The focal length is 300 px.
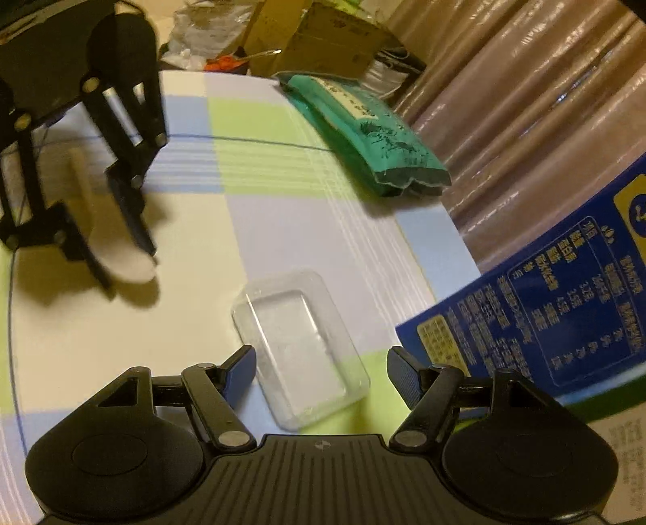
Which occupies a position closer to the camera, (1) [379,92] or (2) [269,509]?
(2) [269,509]

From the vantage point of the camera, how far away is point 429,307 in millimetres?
198

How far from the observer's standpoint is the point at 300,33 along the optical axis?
2.281 ft

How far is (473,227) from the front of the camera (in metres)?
1.097

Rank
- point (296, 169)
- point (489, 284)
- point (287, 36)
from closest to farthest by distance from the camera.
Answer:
point (489, 284) < point (296, 169) < point (287, 36)

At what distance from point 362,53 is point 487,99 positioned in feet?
1.747

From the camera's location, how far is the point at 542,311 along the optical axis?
143 mm

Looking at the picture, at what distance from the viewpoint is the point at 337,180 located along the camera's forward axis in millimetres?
222

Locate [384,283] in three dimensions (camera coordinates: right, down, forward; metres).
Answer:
(0.040, 0.003, 0.191)

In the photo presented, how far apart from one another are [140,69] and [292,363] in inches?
6.30

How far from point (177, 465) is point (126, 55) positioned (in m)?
0.155

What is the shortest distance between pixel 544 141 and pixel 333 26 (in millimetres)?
824

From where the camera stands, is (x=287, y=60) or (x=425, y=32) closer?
(x=287, y=60)

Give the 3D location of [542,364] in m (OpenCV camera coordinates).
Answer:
(0.136, 0.053, 0.144)

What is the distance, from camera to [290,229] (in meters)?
0.176

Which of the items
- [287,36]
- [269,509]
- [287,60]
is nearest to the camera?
[269,509]

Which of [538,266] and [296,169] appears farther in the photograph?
[296,169]

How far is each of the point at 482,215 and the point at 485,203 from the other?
0.050 m

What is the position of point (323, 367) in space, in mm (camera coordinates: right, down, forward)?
(1, 43, 143)

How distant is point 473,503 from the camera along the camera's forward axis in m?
0.035

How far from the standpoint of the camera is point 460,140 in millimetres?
1068

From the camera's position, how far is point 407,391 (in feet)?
0.344

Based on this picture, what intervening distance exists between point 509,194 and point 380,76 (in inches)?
27.19
